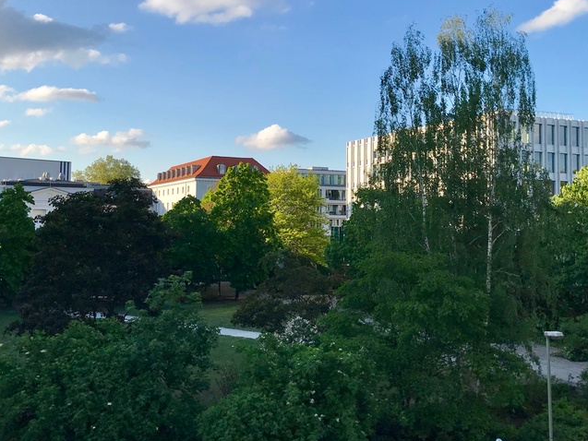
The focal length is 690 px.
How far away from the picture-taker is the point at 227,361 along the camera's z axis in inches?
1123

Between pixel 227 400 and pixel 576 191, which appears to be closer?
pixel 227 400

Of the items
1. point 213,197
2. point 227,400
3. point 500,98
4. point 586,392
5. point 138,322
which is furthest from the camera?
point 213,197

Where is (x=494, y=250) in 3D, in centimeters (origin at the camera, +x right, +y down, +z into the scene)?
(838, 126, 2900)

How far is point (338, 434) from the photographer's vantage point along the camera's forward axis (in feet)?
54.2

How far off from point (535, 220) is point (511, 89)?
19.1 ft

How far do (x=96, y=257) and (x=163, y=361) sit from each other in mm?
13419

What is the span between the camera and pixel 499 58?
29869 mm

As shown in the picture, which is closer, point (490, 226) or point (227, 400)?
point (227, 400)

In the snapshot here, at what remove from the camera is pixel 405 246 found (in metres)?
28.6

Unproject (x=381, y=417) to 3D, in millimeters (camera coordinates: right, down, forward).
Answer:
(2521, 5666, 19931)

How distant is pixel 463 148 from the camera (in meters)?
29.5

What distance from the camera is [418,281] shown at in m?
19.8

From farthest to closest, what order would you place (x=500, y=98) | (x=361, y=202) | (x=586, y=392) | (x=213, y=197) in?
(x=213, y=197)
(x=361, y=202)
(x=500, y=98)
(x=586, y=392)

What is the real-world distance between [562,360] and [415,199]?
12822 mm

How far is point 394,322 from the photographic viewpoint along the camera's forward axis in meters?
19.9

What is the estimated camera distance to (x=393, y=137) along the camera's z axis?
3100 cm

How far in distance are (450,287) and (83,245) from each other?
59.4 feet

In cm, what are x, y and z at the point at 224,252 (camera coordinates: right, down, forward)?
(-534, 246, 5338)

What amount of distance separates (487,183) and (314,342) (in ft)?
39.1

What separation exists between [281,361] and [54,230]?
16.6m

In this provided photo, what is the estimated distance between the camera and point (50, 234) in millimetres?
30621

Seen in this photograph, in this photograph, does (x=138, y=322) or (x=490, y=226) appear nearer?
(x=138, y=322)
